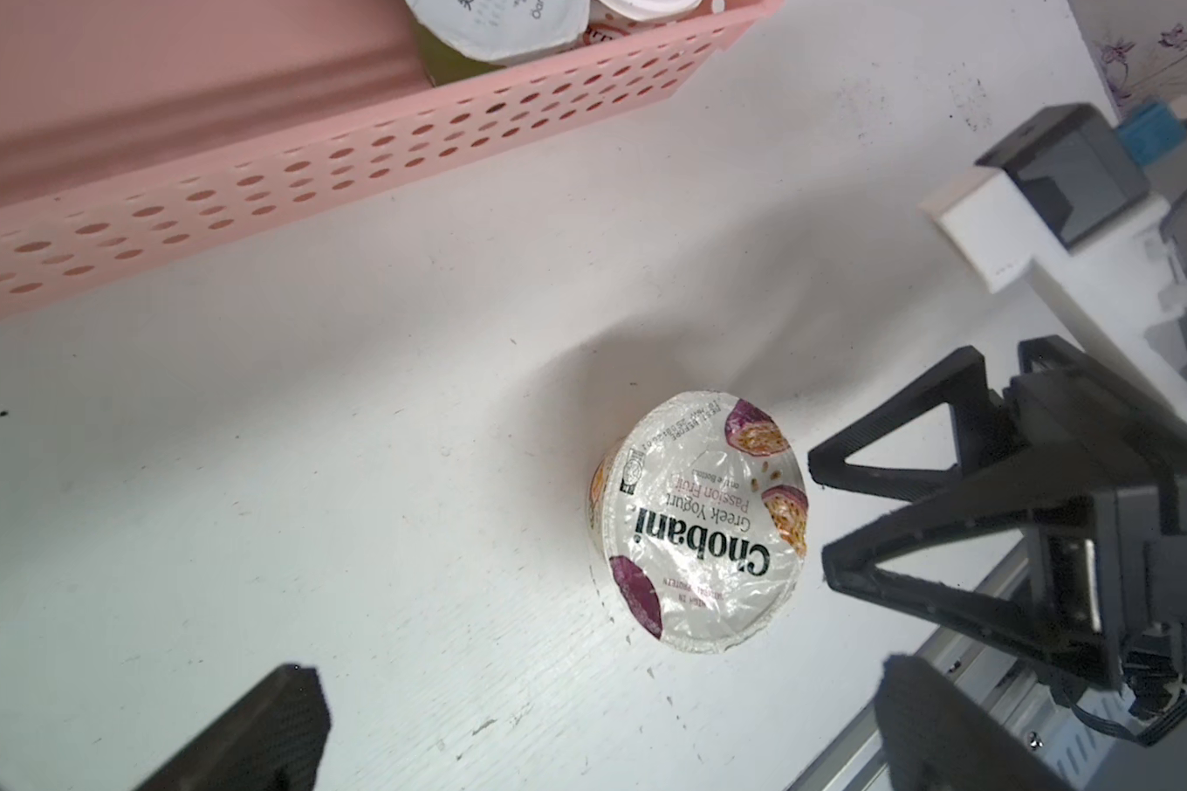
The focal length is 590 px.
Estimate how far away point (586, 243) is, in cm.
28.9
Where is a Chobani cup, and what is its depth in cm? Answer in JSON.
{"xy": [699, 495], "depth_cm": 22.1}
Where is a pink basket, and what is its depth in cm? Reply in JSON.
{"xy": [94, 72], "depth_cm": 22.2}
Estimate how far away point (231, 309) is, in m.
0.230
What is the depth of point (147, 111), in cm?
22.6
